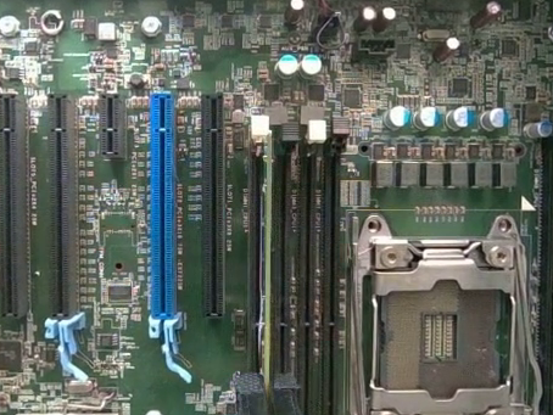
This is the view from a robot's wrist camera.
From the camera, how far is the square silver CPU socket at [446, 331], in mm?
209 mm
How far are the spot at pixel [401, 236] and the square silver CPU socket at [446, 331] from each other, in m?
0.045 m
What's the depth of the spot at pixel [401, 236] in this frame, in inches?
8.2 in
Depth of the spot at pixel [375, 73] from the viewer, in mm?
206 mm
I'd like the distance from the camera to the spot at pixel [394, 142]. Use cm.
20.7 cm
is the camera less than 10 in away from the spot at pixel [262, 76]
yes
